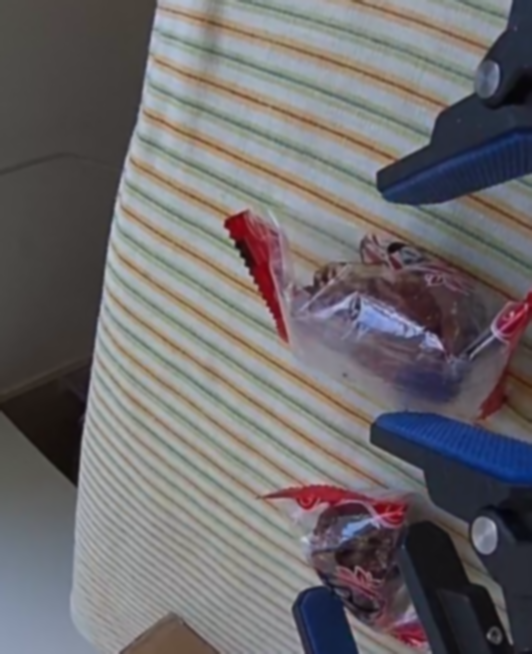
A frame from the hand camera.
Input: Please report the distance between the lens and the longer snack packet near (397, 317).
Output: 4.3in.
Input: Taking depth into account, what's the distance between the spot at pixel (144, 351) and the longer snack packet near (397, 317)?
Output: 5.0in.
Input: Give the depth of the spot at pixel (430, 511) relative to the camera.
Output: 6.1in.
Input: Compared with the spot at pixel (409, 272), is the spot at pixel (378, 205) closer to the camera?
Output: No.
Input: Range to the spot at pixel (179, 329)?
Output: 7.6in.
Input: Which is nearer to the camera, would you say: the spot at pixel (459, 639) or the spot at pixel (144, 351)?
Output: The spot at pixel (459, 639).
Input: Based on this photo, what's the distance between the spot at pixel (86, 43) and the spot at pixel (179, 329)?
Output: 16.8in.
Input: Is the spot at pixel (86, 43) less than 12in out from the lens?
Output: No.
